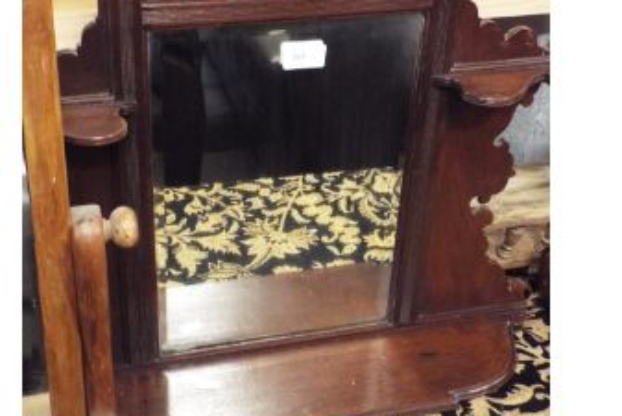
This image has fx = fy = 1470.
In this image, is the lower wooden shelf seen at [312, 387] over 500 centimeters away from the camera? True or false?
False
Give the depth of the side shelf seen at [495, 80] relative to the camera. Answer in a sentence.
The camera's distance to the side shelf seen at [495, 80] comes out to 193 centimeters.
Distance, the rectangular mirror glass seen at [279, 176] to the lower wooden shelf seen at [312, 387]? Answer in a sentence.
From the rectangular mirror glass seen at [279, 176] to the lower wooden shelf seen at [312, 387] it is 30 centimeters.
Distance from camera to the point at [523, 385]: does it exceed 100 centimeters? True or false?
True
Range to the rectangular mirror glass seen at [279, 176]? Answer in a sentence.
The z-distance from the camera to the rectangular mirror glass seen at [279, 176] is 197 centimeters.
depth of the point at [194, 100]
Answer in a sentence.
The distance between the lens and the point at [194, 100] is 187 centimeters.
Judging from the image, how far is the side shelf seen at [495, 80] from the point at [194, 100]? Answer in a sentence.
The vector from the side shelf seen at [495, 80] to the point at [194, 100] has a length of 40 centimeters.
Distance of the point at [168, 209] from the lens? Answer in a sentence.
The camera's distance to the point at [168, 209] comes out to 195 centimeters.
